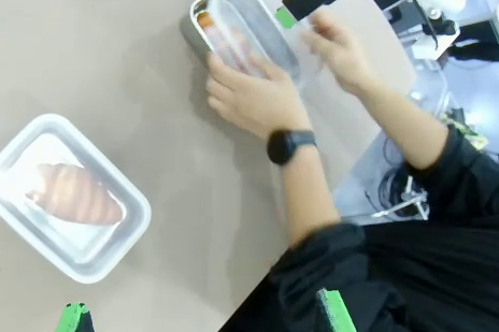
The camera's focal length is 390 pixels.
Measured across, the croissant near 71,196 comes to 6.6 cm.
